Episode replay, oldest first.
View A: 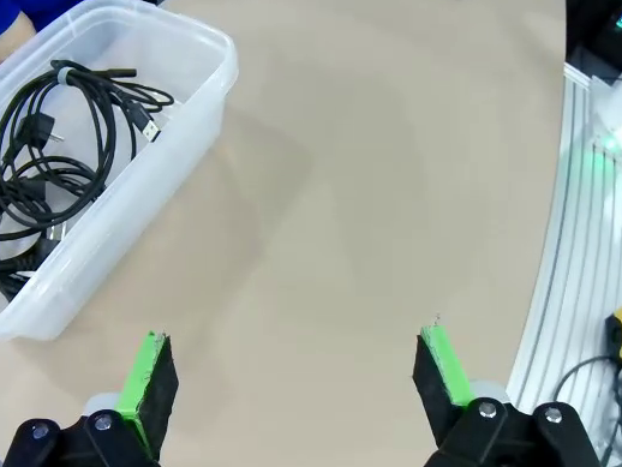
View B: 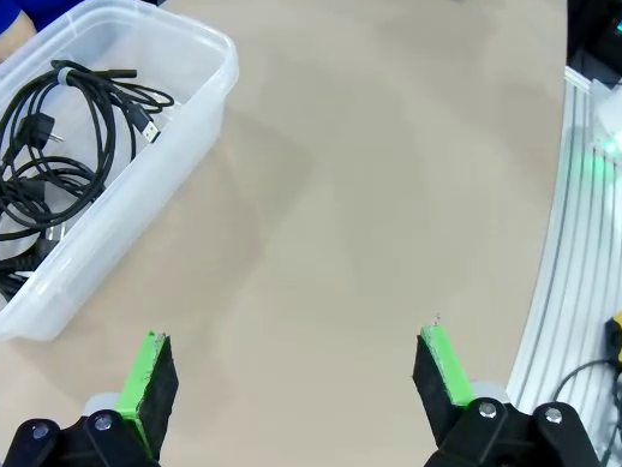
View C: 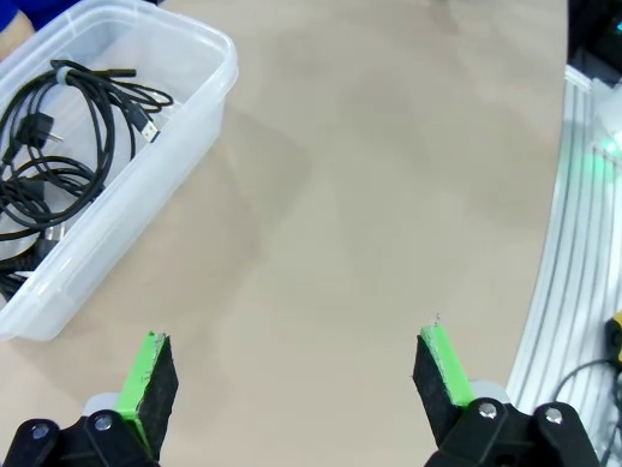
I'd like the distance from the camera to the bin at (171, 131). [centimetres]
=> 31.8 cm, roughly.
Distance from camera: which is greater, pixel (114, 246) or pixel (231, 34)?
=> Pixel (231, 34) is more distant.
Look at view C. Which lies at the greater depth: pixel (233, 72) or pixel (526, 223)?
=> Pixel (526, 223) lies farther out.
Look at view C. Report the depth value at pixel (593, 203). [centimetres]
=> 69.4 cm from the camera.
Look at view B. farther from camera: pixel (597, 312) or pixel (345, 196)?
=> Pixel (597, 312), by depth.
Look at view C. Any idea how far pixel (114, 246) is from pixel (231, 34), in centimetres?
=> Roughly 33.8 cm.
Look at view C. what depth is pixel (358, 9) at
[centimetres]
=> The depth is 59.4 cm.
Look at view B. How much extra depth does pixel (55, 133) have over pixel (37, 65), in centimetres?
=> Close to 5.7 cm.
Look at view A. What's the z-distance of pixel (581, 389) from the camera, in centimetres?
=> Pixel (581, 389) sits about 53.8 cm away.
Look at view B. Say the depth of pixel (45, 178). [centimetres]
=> I'd say 37.7 cm.
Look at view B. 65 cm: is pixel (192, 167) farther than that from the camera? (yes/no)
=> no
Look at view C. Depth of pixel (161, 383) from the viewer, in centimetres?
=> Looks like 11.9 cm.
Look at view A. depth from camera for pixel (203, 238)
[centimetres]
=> 40.6 cm, roughly.
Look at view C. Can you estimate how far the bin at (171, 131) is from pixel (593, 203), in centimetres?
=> Close to 74.0 cm.
